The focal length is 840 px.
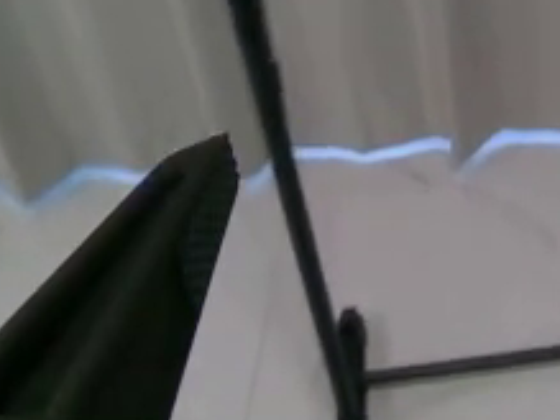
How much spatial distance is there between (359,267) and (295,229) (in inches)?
20.74

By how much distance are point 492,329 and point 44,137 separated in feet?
2.975

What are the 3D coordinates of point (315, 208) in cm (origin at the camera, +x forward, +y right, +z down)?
(147.8, 7.0, -0.2)

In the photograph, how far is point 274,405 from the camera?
1133mm

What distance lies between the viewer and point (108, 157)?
167.0 cm

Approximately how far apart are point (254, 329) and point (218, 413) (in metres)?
0.155

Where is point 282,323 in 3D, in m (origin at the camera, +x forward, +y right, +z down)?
(1.258, 0.012, 0.167)

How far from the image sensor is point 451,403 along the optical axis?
1.061 meters

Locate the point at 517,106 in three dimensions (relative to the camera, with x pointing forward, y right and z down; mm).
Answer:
(1485, 441, -193)

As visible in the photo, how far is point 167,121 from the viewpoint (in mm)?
1589

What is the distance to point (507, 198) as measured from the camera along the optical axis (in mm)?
1388

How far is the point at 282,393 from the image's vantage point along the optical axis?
1.146 meters

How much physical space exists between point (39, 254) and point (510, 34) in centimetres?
88.3

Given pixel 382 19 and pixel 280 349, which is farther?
pixel 382 19

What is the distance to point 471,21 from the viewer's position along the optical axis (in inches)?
54.19

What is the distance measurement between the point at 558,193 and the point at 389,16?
0.422 metres

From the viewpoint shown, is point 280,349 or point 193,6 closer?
point 280,349

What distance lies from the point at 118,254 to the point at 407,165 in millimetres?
1378

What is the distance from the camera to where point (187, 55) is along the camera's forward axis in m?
1.447

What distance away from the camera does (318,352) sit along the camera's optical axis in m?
1.191
